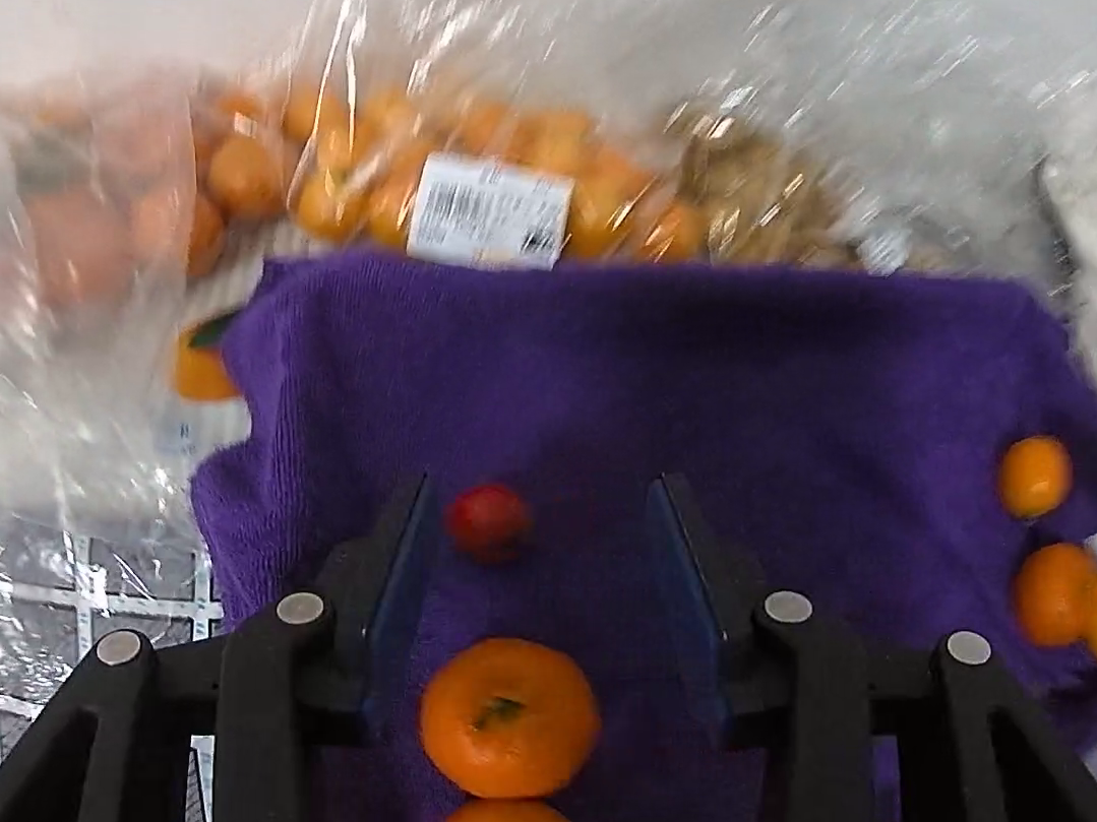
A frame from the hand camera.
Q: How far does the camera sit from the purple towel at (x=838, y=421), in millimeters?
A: 221 millimeters from the camera.
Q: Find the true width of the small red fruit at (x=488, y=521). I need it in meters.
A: My estimate is 0.023 meters.
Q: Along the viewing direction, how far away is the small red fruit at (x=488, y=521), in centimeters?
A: Its depth is about 16.7 centimeters.
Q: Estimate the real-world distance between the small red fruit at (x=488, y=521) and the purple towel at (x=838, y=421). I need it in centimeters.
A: It comes to 14.1 centimeters.
